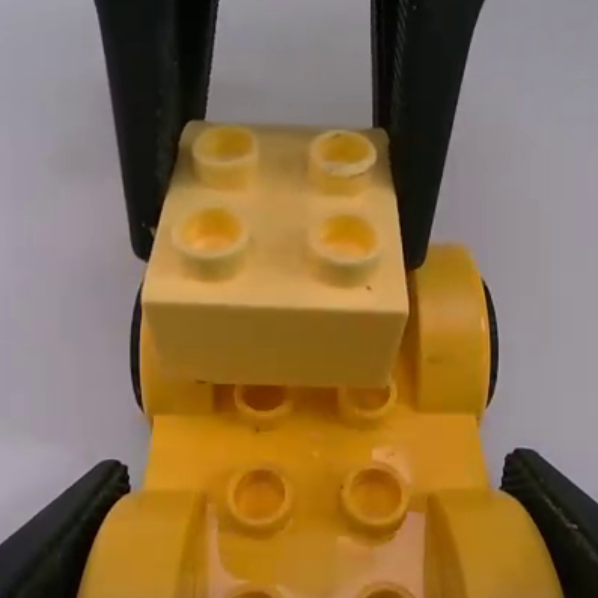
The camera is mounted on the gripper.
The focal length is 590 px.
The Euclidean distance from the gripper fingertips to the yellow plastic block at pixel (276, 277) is 41 mm.
